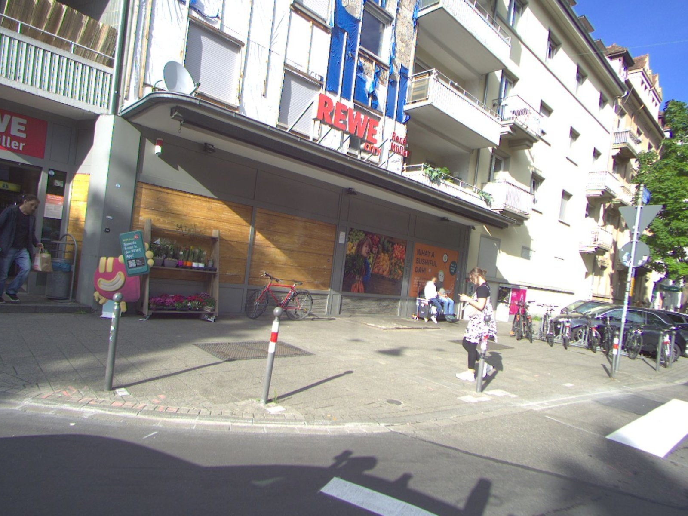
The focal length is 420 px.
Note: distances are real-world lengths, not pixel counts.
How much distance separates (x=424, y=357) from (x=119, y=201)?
20.5ft

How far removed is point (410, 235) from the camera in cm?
1385

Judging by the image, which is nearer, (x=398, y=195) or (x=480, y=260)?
(x=398, y=195)

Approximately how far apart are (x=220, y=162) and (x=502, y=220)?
31.5 ft

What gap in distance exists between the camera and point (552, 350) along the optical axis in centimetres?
1165

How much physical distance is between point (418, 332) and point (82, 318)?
7.68 meters

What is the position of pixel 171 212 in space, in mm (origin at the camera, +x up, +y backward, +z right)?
(877, -8363, -3464)

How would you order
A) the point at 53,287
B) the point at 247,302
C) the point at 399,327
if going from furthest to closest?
the point at 399,327 → the point at 247,302 → the point at 53,287

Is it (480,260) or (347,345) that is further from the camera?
(480,260)

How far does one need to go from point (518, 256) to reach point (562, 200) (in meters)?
5.62

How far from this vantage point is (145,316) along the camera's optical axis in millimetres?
7675

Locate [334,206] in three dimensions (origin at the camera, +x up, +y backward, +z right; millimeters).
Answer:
(1321, -11443, -255)

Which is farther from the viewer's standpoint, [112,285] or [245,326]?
[245,326]

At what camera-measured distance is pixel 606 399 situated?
22.4 feet

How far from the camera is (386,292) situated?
1327 centimetres

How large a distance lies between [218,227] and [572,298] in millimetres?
22821

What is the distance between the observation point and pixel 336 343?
7855mm

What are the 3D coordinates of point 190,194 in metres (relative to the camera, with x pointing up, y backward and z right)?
(1.26, -8.62, -3.16)

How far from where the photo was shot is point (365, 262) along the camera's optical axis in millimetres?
12470

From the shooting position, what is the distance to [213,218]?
9019 millimetres

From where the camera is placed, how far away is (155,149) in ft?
26.3

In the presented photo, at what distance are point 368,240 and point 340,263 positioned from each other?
49.8 inches

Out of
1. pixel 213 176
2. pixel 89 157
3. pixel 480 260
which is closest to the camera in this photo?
pixel 89 157
